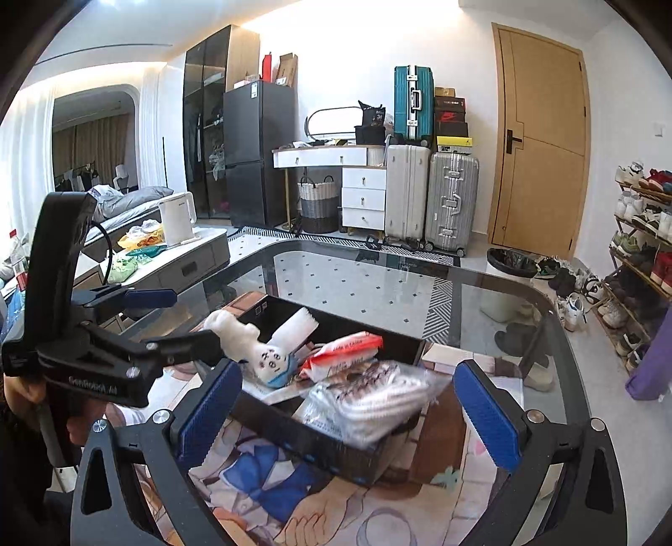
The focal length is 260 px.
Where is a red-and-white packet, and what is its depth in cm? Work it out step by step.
Pixel: (358, 347)
Edge pixels: (334, 341), (346, 368)
Size in the image = √((346 - 334)² + (368 - 341)²) = 30 px
Physical size ≈ 2.3 cm
Distance from the camera = focal length · physical size / size in the image = 260 · 2.3 / 30 = 19.9 cm
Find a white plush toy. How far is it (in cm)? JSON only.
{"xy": [271, 364], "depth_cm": 21.0}
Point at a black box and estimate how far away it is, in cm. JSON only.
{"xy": [442, 103], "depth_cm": 143.8}
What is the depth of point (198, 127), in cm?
204.9
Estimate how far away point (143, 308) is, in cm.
18.3
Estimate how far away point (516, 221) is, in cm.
188.0
